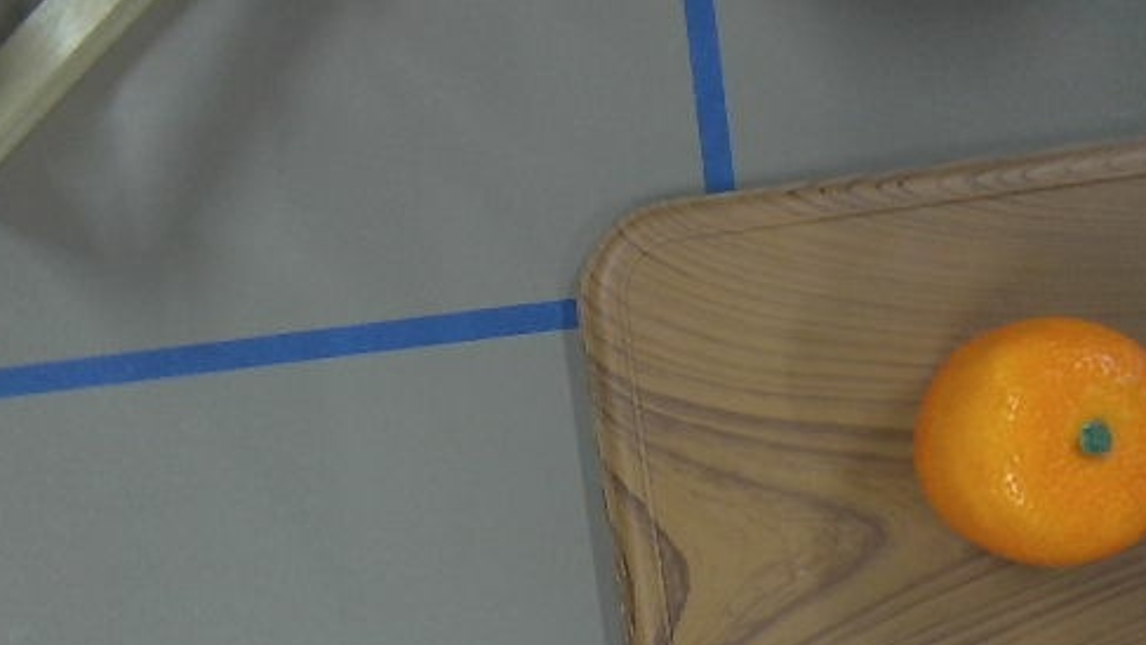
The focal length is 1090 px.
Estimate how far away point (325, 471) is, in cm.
36.3
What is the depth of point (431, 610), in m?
0.36
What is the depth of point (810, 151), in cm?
36.2
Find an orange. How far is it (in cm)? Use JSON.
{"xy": [1050, 443], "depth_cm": 30.1}
